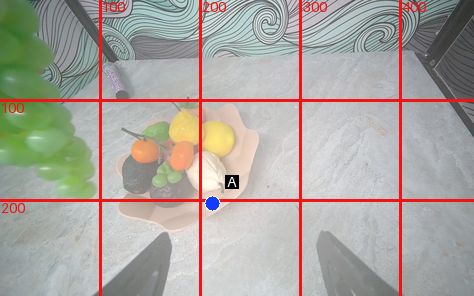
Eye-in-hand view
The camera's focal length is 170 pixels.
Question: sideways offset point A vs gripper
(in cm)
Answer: left by 4.5 cm

